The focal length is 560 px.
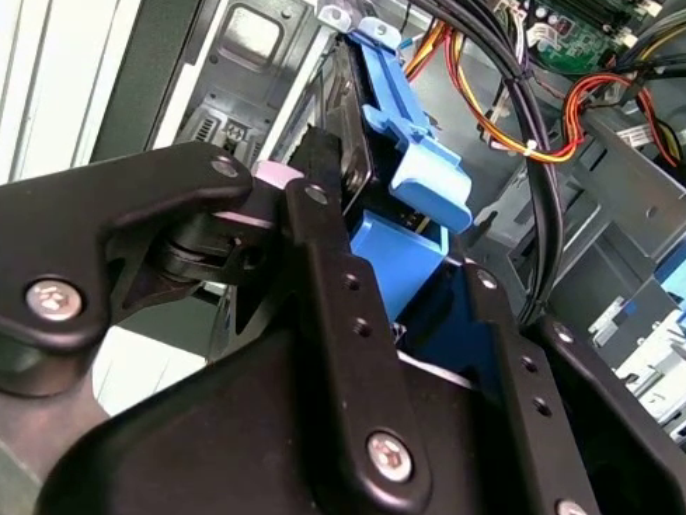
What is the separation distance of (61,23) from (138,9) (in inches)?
8.42

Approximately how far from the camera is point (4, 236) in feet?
0.230

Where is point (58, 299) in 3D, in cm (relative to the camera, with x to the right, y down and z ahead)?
(-3.5, 0.5, 6.7)

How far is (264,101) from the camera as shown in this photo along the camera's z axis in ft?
1.242

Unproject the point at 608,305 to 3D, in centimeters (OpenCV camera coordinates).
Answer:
(13.3, 2.4, 28.3)

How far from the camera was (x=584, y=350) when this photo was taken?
117mm

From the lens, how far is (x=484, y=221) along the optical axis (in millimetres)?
372

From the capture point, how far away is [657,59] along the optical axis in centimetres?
34.3

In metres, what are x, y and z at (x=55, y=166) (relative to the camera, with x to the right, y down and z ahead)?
(-0.217, -0.069, 0.408)

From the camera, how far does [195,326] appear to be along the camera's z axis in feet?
0.871

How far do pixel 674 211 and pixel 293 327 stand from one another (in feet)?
0.817

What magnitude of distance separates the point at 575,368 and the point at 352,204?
0.060 metres

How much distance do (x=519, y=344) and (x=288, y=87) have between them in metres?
0.310

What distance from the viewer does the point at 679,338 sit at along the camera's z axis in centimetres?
29.0

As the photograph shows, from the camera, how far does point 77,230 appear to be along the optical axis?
7.7cm

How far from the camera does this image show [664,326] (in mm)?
243

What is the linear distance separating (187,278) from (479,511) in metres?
0.063

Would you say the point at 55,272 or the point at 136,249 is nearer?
the point at 55,272

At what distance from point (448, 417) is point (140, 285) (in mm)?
57

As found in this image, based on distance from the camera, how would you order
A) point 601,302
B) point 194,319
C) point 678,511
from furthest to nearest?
point 601,302
point 194,319
point 678,511

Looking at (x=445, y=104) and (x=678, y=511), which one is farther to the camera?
(x=445, y=104)

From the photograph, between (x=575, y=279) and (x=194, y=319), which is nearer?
(x=194, y=319)

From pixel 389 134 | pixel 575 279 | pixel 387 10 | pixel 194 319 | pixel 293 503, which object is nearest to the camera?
pixel 293 503
